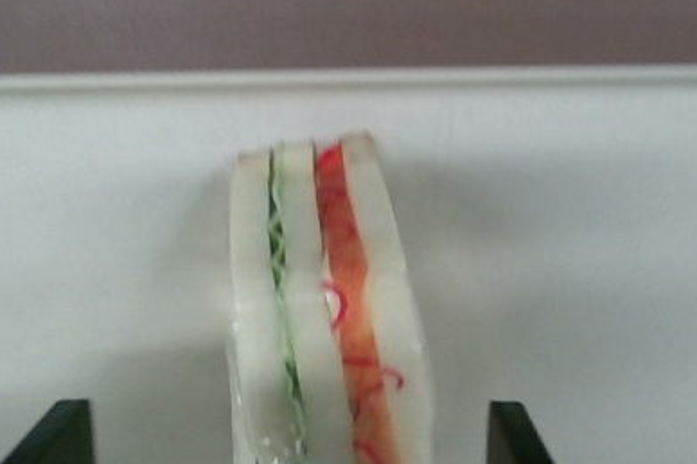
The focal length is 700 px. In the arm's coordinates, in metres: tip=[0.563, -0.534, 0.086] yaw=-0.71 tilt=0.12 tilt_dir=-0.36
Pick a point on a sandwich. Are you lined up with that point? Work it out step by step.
Sandwich: pixel (329, 380)
Spot straight below the gripper: (293, 390)
Offset right in the image ≈ 0.009 m
Offset up in the image ≈ 0.002 m
Image right, in the arm's axes = (cos(yaw), sin(yaw)) = (cos(-0.71), sin(-0.71)) = (0.758, -0.652)
Image up, in the arm's axes = (-sin(yaw), cos(yaw)) = (0.652, 0.758)
Move = offset right × image right + offset up × image up = 0.009 × (0.758, -0.652) + 0.002 × (0.652, 0.758) = (0.008, -0.004) m
Target = tip + move = (0.563, -0.534) + (0.008, -0.004) = (0.571, -0.538) m
Length of the move = √(0.008² + (-0.004)²) = 0.009 m
Lined up (within 0.02 m)? 0.009 < 0.02, so yes
